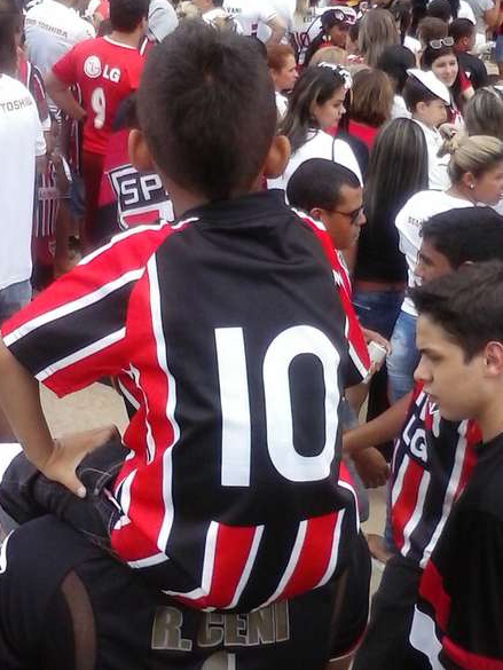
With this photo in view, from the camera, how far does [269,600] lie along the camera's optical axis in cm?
166

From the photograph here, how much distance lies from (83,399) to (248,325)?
12.3 ft

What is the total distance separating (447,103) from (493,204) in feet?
5.79

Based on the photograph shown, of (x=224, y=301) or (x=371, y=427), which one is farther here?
(x=371, y=427)

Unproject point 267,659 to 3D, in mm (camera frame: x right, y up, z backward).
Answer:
(26, -515, -1714)

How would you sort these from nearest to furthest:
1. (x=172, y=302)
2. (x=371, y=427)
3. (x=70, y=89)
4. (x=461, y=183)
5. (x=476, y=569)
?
(x=172, y=302) < (x=476, y=569) < (x=371, y=427) < (x=461, y=183) < (x=70, y=89)

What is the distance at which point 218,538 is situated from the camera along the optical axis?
156cm

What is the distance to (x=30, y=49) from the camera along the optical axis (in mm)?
6180

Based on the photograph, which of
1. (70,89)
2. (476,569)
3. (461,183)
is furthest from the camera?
(70,89)

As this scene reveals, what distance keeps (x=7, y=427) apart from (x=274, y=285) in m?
1.21

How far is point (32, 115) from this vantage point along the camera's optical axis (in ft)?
14.7

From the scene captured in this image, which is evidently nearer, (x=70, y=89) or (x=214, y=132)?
(x=214, y=132)

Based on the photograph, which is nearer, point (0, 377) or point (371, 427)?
point (0, 377)

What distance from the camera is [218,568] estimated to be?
1567 mm

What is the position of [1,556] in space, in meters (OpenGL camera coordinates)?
(-0.40, -0.35, -1.72)

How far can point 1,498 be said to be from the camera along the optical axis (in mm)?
1916

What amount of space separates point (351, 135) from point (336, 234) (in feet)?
4.03

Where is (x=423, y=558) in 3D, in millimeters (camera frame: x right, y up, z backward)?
(414, -534, -2550)

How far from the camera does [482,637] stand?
2053mm

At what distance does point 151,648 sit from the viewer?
1.65 metres

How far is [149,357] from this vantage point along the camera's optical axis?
5.18 ft

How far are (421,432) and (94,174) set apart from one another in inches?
144

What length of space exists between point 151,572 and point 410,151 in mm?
3173
